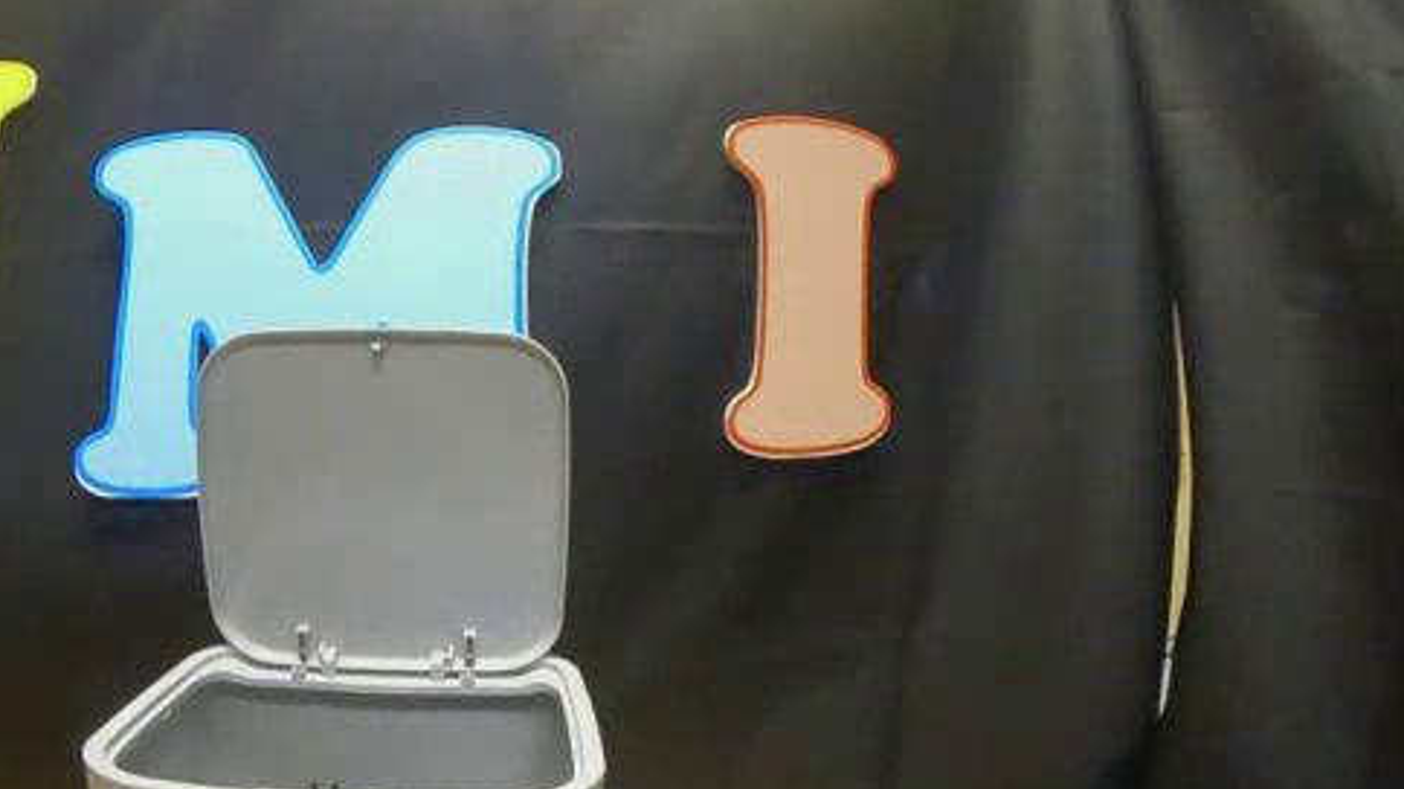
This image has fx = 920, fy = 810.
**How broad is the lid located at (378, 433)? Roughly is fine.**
0.19 m

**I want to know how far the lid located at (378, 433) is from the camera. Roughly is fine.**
0.45 m

